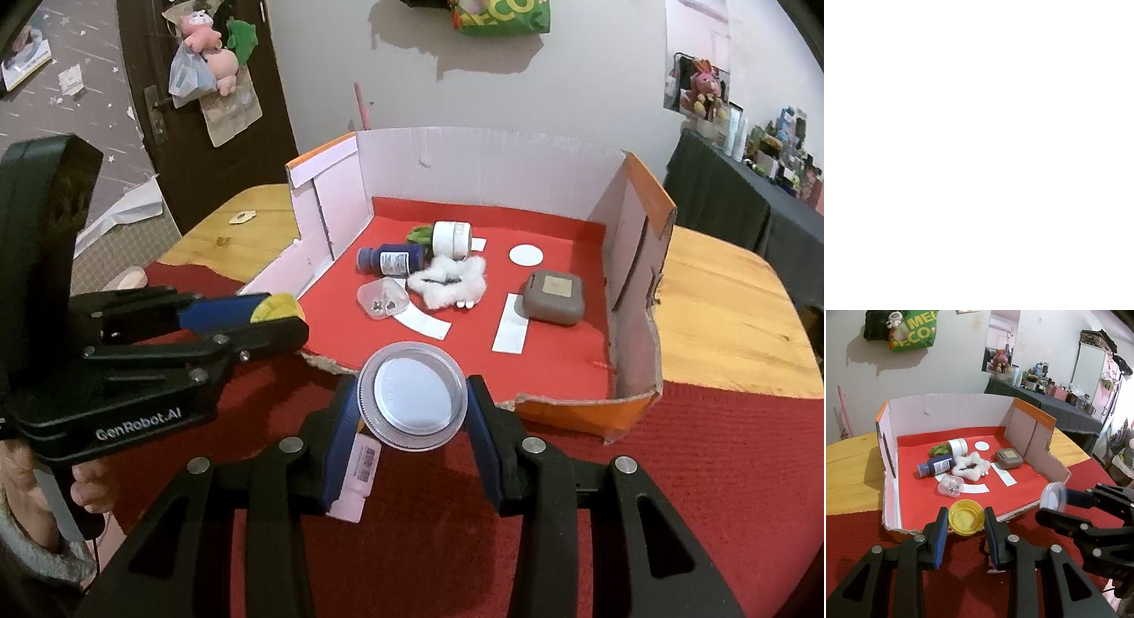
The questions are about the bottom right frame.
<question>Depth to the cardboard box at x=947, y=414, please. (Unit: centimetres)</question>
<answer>Its depth is about 27.8 centimetres.</answer>
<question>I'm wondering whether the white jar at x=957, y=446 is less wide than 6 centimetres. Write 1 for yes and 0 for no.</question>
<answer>1</answer>
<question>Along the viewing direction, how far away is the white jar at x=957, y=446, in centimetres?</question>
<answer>25.5 centimetres, roughly.</answer>
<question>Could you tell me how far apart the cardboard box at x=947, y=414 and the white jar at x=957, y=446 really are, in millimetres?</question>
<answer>About 81 millimetres.</answer>
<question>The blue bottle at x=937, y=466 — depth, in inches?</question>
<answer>Roughly 8.9 inches from the viewpoint.</answer>
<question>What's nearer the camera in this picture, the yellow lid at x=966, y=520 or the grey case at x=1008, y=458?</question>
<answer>The yellow lid, by the look of it.</answer>
